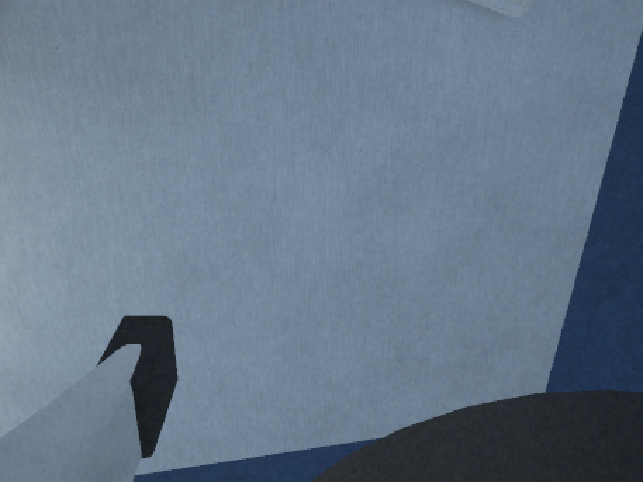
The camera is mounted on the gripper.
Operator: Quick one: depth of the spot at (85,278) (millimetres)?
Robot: Depth: 443 millimetres.
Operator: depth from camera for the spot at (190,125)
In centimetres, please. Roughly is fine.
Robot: Roughly 40 centimetres from the viewpoint.
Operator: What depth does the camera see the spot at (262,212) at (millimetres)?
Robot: Its depth is about 446 millimetres.
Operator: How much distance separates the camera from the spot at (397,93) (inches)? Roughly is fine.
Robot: Roughly 17 inches from the viewpoint.
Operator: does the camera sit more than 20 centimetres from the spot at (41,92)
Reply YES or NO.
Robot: YES
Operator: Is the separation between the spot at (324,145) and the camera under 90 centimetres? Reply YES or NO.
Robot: YES
